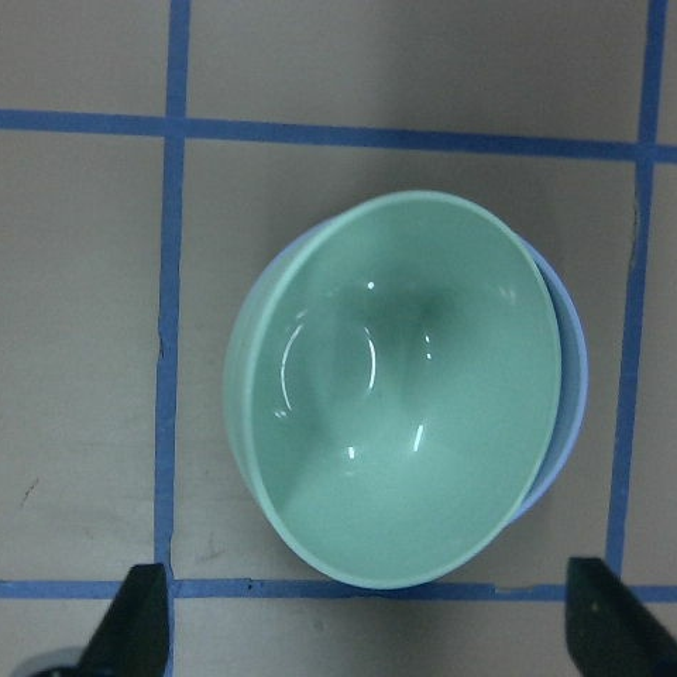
Q: by how far is the green bowl at (394, 374) above or below the gripper axis in the wrist cam image
Answer in a sentence.
A: Go 2.1 centimeters up.
Q: I'm aiming for the green bowl at (394, 374): left or right from here? Tell me briefly.
A: Right, no doubt.
Q: How far is the green bowl at (394, 374) in front of your fingers, counting only the gripper's forward direction? Tell me briefly.
A: About 17.7 centimeters along the axis.
